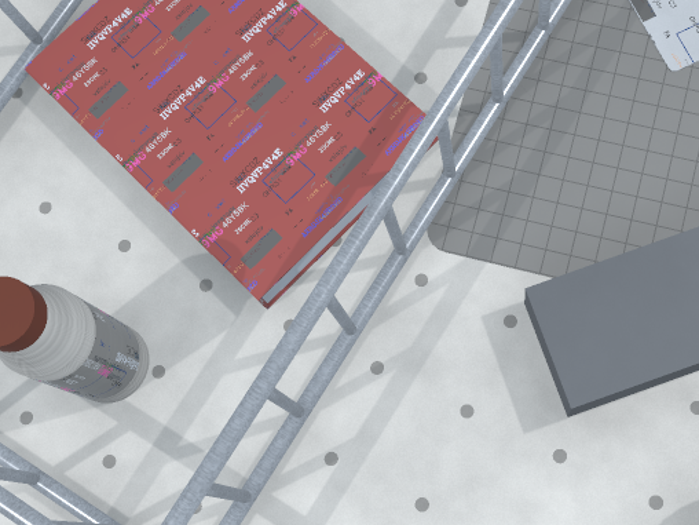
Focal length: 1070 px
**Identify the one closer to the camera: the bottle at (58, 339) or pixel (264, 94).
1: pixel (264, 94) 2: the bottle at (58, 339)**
2

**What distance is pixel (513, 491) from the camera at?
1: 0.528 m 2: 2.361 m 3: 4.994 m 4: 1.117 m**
1

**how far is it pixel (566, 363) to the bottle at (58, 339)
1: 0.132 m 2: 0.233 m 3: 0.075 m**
2

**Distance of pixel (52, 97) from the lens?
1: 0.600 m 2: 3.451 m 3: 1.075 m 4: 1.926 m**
1

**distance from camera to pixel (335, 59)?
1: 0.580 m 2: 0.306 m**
1

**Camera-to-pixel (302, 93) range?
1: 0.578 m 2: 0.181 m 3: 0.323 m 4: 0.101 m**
1

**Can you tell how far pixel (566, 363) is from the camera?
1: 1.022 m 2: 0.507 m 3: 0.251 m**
2

